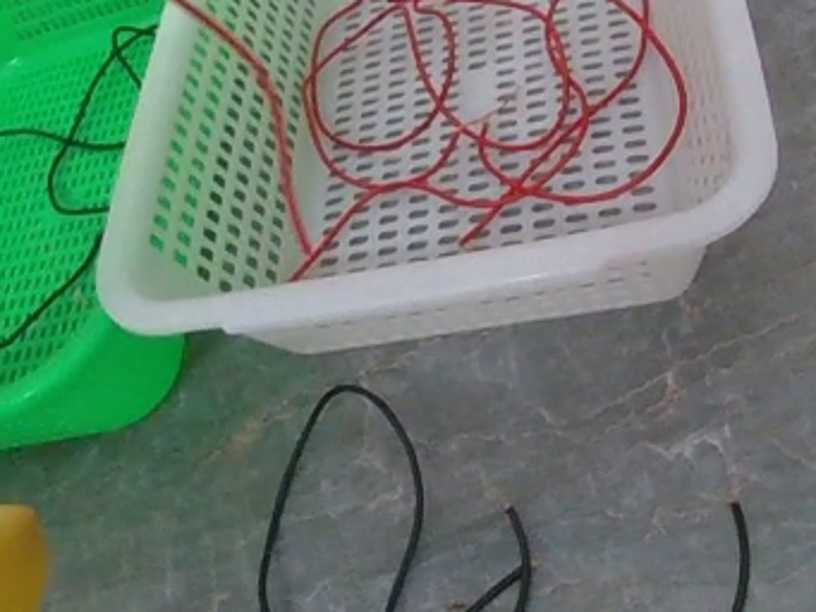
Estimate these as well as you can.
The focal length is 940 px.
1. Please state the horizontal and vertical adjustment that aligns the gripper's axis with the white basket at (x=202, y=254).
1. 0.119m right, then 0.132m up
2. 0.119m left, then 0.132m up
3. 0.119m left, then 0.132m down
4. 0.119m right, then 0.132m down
3. 0.119m left, then 0.132m down
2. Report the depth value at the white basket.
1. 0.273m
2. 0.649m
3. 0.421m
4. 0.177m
3. 0.421m
